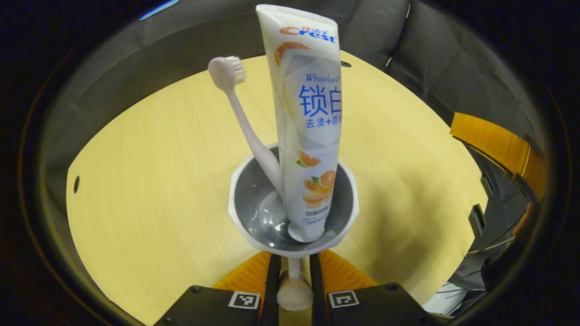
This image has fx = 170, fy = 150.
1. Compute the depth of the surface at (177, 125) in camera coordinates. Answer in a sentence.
The distance between the camera and the surface at (177, 125) comes out to 24.7 cm.
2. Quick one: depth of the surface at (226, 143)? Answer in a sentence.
Looking through the camera, the surface at (226, 143) is about 23.5 cm away.
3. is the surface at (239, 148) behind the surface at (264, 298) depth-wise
yep
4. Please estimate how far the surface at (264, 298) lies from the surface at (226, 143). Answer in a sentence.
A string stretched from the surface at (264, 298) to the surface at (226, 143) would measure 22.2 cm.
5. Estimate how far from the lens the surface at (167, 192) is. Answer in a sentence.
From the lens, the surface at (167, 192) is about 19.0 cm away.
